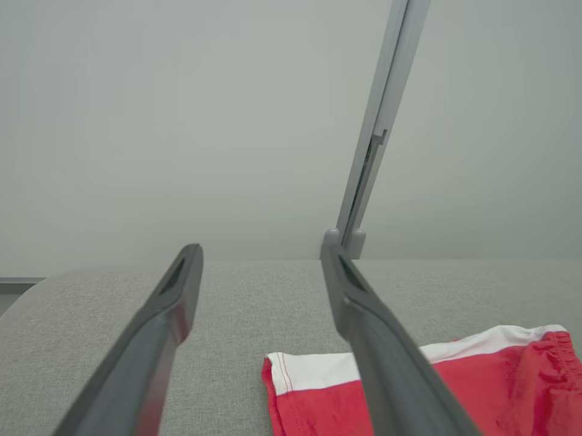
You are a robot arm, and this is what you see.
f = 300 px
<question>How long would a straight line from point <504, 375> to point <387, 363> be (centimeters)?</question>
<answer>roughly 31.2 centimeters</answer>
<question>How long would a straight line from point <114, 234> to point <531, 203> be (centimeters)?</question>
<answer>roughly 112.6 centimeters</answer>
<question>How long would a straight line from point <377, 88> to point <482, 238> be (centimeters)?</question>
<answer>roughly 57.1 centimeters</answer>
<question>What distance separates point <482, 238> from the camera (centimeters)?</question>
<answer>It's about 90.5 centimeters away.</answer>
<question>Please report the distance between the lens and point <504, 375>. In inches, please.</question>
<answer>Maybe 11.2 inches.</answer>
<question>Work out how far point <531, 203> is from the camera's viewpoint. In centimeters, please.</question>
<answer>It's about 86.3 centimeters away.</answer>
